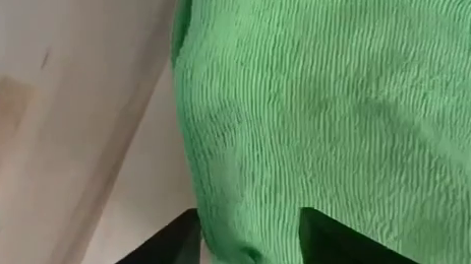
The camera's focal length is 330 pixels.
- So is the green microfiber towel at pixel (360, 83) left of the fingers, or right of them?
- right
- Gripper-frame vertical error to the green microfiber towel? Measure in millimetres.
- up 41 mm
